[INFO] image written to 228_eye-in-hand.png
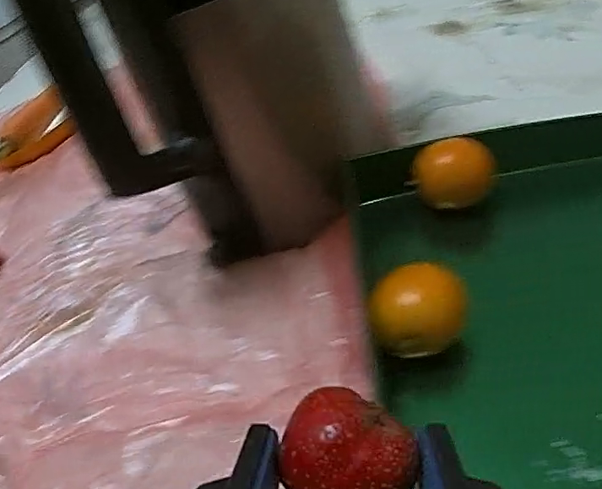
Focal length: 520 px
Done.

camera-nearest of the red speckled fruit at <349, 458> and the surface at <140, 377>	red speckled fruit at <349, 458>
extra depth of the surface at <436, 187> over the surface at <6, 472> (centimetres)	6.2
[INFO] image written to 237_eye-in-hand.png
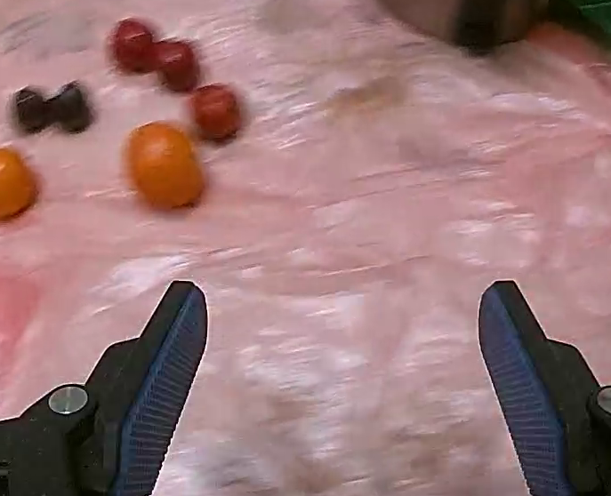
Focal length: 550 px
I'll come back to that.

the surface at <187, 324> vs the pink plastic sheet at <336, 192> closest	surface at <187, 324>
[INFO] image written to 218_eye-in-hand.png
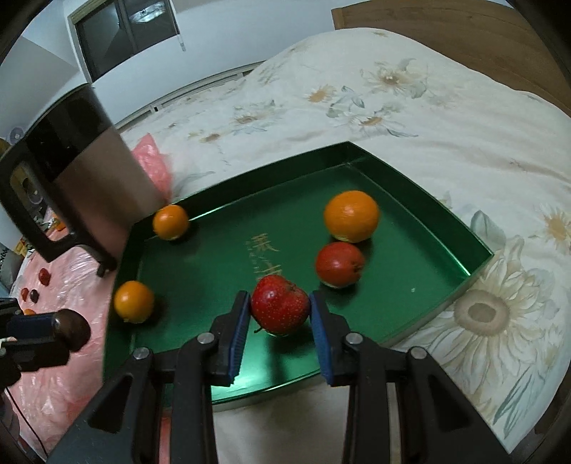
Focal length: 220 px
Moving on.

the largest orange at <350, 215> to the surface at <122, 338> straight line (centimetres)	21.6
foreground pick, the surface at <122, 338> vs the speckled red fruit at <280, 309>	speckled red fruit at <280, 309>
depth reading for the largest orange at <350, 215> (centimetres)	15.6
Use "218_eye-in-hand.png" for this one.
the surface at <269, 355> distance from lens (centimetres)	13.0
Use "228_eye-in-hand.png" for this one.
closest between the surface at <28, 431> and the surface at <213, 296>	surface at <28, 431>
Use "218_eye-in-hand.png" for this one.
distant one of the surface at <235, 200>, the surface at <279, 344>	surface at <235, 200>
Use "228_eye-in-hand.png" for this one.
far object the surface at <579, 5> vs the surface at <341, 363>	surface at <579, 5>
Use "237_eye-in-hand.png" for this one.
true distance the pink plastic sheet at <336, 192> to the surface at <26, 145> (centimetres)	19.3
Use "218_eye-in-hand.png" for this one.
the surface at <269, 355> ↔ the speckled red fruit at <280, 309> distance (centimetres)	5.0
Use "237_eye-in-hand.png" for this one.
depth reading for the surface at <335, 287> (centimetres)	24.6
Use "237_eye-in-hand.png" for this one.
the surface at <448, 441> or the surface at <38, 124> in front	surface at <448, 441>
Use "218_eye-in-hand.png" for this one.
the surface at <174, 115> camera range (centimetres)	80.0
